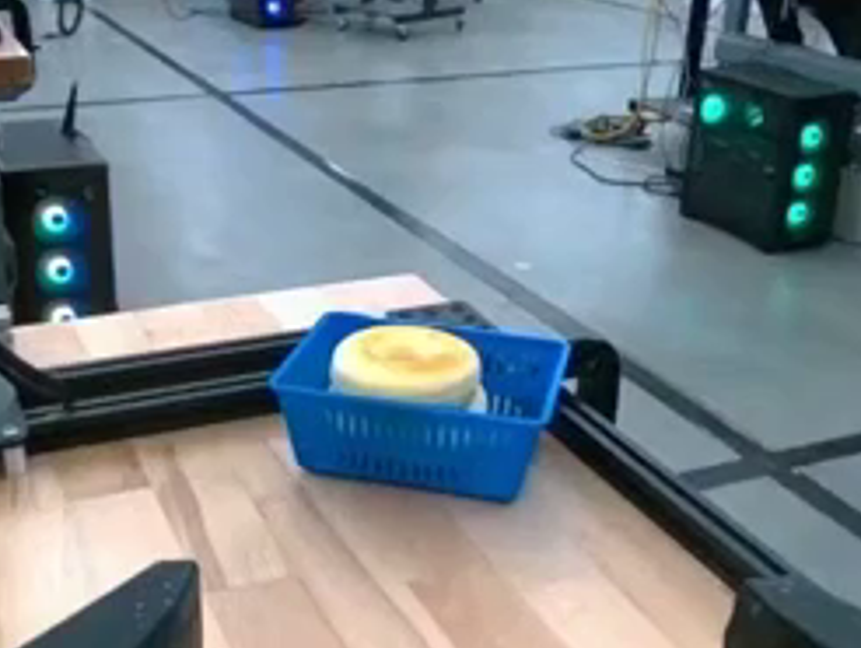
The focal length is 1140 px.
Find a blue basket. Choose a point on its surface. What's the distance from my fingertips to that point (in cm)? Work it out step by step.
Where the fingertips would meet: pixel (476, 611), depth ≈ 10.9 cm
Blue basket: pixel (435, 446), depth ≈ 61.9 cm
Forward = object depth - fingertip depth = 61.9 - 10.9 = 51.0 cm
Right of the fingertips ≈ 2.7 cm
Down from the fingertips ≈ -0.3 cm
Straight-line distance = √(forward² + right² + down²) = √(51.0² + 2.7² + (-0.3)²) = 51.1 cm
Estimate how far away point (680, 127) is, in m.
4.433
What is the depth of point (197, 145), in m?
4.349
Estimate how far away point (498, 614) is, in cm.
54.0
